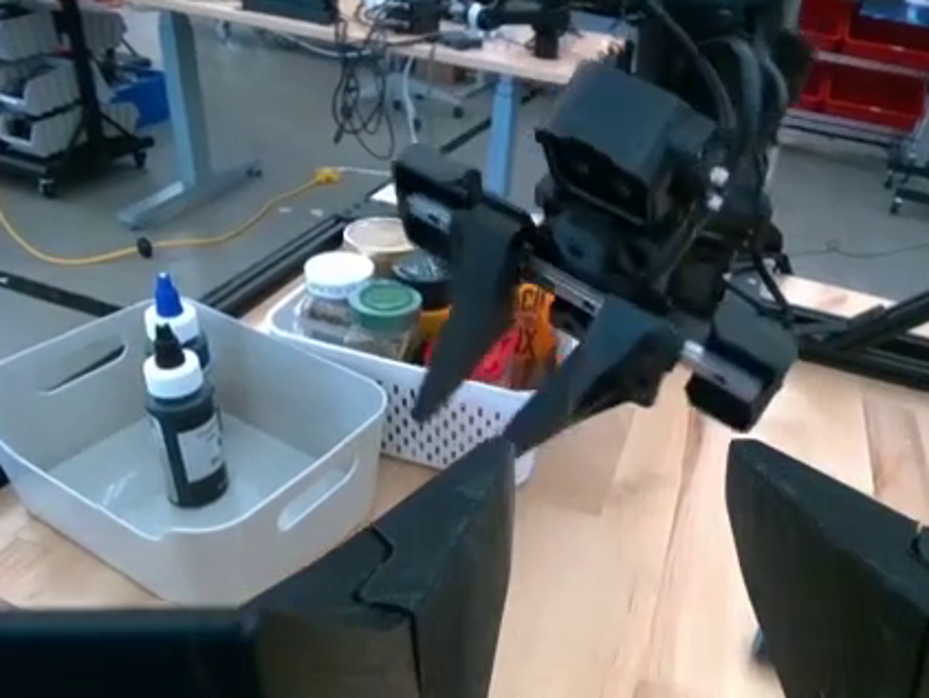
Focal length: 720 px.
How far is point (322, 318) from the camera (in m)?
0.460
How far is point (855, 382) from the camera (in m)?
0.648
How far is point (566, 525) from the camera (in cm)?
45.5
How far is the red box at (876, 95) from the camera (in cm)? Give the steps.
Real size ≈ 29.0 cm
Opposite edges: (871, 122), (882, 70)
Size in the image = √((882 - 871)² + (122 - 70)²) = 53 px
Depth = focal length × real size / size in the image = 720 × 29.0 / 53 = 394.0 cm
